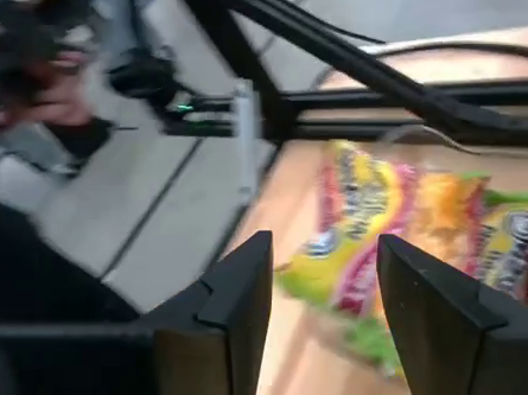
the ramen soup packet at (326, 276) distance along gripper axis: 9.3 centimetres.
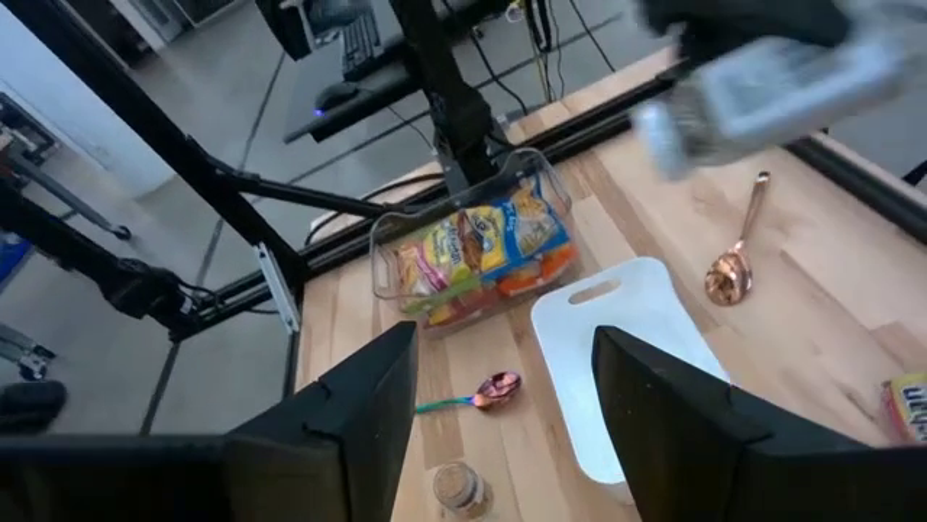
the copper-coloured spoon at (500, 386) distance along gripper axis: 33.6 centimetres.
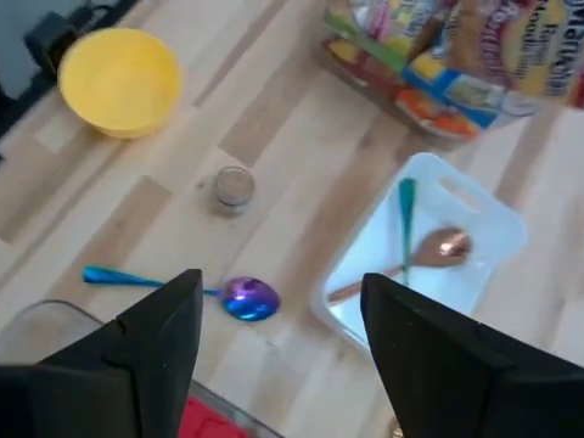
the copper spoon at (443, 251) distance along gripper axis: 29.8 centimetres.
